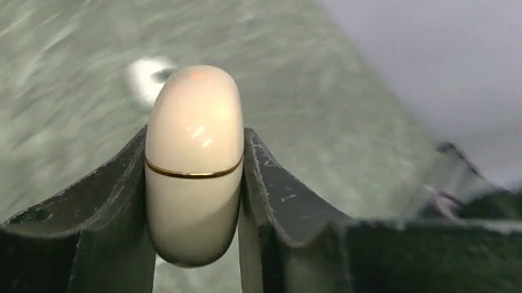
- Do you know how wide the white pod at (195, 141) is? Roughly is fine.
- About 2 cm.
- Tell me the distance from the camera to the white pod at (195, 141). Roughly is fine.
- Roughly 10 cm.
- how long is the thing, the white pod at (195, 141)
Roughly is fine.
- around 5 cm
